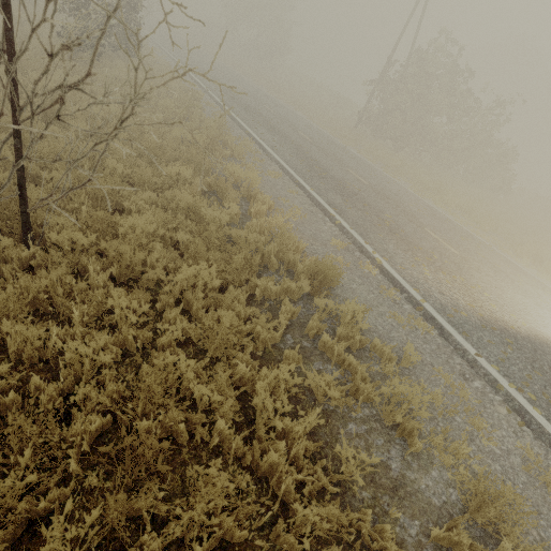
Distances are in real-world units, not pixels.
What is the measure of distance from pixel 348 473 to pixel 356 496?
0.24 m

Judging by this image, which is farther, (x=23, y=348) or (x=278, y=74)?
(x=278, y=74)

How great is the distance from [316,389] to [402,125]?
81.1ft

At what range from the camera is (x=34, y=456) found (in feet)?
9.26

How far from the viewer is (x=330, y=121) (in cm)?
2686

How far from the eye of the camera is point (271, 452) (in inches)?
142

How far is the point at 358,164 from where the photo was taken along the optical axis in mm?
17052

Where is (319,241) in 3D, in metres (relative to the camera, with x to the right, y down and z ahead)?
(1.10, -0.82, 8.62)

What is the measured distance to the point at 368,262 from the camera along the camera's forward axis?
830cm

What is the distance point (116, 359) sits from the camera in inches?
160

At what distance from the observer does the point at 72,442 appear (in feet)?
10.1

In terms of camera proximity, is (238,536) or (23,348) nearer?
(238,536)

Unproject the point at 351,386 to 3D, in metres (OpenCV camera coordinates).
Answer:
(1.04, 1.54, 4.68)

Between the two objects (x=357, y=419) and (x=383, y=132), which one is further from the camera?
(x=383, y=132)

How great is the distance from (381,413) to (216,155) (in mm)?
9314

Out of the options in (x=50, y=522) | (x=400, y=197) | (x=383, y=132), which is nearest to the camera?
(x=50, y=522)

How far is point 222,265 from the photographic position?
5672 millimetres

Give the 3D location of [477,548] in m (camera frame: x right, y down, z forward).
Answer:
(2.00, 2.70, 3.27)

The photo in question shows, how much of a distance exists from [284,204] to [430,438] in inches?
279

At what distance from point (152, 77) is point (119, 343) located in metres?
3.00

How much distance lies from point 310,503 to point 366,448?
1.01 metres

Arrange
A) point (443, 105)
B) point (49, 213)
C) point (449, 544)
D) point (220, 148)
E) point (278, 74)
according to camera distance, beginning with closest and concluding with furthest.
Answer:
point (449, 544)
point (49, 213)
point (220, 148)
point (443, 105)
point (278, 74)

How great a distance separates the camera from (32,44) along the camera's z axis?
13986 millimetres
